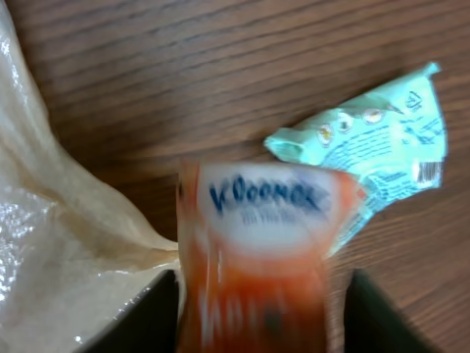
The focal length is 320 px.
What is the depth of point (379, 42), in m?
0.20
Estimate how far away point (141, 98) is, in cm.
16.5
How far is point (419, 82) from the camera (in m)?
0.18
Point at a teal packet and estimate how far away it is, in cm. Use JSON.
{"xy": [376, 137], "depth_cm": 17.9}
